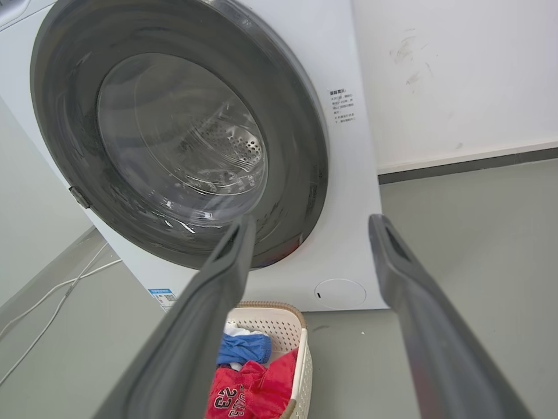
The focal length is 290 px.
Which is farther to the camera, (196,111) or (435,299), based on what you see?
(196,111)

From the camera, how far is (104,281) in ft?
3.803

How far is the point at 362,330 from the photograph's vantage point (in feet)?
2.132

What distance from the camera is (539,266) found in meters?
0.622

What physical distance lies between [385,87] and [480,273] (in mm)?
630

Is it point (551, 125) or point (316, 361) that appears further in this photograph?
point (551, 125)

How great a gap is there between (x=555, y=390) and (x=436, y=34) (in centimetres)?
91.2

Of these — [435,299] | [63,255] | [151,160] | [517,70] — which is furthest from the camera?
[63,255]

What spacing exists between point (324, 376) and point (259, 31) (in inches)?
24.68

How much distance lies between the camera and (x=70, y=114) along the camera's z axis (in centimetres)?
48.7

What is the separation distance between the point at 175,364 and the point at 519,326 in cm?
73.4

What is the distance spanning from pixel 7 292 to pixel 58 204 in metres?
0.382

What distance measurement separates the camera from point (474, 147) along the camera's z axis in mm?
950

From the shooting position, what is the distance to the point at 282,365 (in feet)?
1.712

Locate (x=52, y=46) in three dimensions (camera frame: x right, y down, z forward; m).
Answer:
(-0.308, -0.222, 0.407)

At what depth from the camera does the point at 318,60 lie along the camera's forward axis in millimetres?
373

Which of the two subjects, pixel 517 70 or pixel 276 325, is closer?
pixel 276 325

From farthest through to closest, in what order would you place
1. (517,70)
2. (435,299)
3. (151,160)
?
(517,70), (151,160), (435,299)

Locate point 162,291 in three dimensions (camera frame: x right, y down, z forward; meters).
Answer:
(-0.299, 0.210, 0.772)

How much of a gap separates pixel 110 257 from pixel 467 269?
1.357 m

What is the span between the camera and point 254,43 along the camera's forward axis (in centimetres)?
33.2

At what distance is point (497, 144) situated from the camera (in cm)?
92.7

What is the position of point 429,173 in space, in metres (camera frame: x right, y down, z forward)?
(0.566, -0.136, 1.035)
